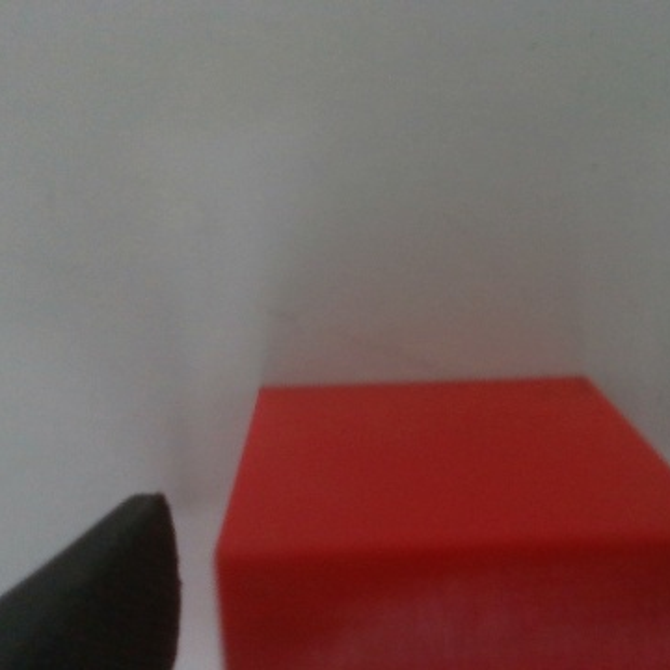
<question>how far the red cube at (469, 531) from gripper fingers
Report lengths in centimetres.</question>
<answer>2.3 centimetres</answer>
